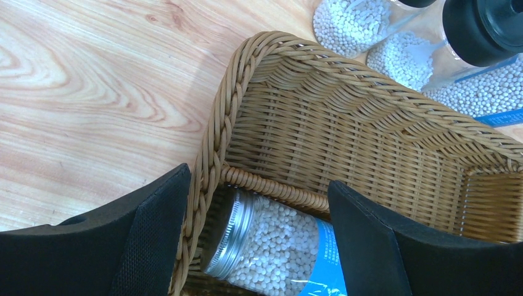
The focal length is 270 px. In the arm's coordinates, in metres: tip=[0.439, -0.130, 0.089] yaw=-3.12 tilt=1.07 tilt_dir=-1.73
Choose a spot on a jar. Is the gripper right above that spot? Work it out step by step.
Jar: pixel (269, 251)
Going straight down, the gripper lands at: (258, 184)
Error right in the image ≈ 0.007 m
Error up in the image ≈ -0.038 m
Image right, in the arm's axes = (cos(yaw), sin(yaw)) = (cos(-3.12), sin(-3.12)) = (-1.000, -0.022)
Image up, in the arm's axes = (-sin(yaw), cos(yaw)) = (0.022, -1.000)
Move = error right * image right + error up * image up = 0.007 * (-1.000, -0.022) + (-0.038) * (0.022, -1.000) = (-0.008, 0.038) m
Target = tip + move = (0.439, -0.130) + (-0.008, 0.038) = (0.431, -0.092) m
Length of the move = sqrt((-0.008)^2 + 0.038^2) = 0.039 m
Lined up (within 0.02 m)? 0.039 >= 0.02, so no
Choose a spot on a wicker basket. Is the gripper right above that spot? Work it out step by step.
Wicker basket: pixel (316, 123)
Going straight down, the gripper lands at: (258, 184)
Error right in the image ≈ 0.066 m
Error up in the image ≈ 0.059 m
Image right, in the arm's axes = (cos(yaw), sin(yaw)) = (cos(-3.12), sin(-3.12)) = (-1.000, -0.022)
Image up, in the arm's axes = (-sin(yaw), cos(yaw)) = (0.022, -1.000)
Move = error right * image right + error up * image up = 0.066 * (-1.000, -0.022) + 0.059 * (0.022, -1.000) = (-0.065, -0.060) m
Target = tip + move = (0.439, -0.130) + (-0.065, -0.060) = (0.374, -0.190) m
Length of the move = sqrt((-0.065)^2 + (-0.060)^2) = 0.088 m
Lined up (within 0.02 m)? 0.088 >= 0.02, so no
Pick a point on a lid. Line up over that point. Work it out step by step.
Lid: pixel (222, 249)
Going straight down, the gripper lands at: (258, 184)
Error right in the image ≈ -0.021 m
Error up in the image ≈ -0.036 m
Image right, in the arm's axes = (cos(yaw), sin(yaw)) = (cos(-3.12), sin(-3.12)) = (-1.000, -0.022)
Image up, in the arm's axes = (-sin(yaw), cos(yaw)) = (0.022, -1.000)
Move = error right * image right + error up * image up = -0.021 * (-1.000, -0.022) + (-0.036) * (0.022, -1.000) = (0.020, 0.036) m
Target = tip + move = (0.439, -0.130) + (0.020, 0.036) = (0.459, -0.094) m
Length of the move = sqrt(0.020^2 + 0.036^2) = 0.041 m
Already lined up (within 0.02 m)? 0.041 >= 0.02, so no
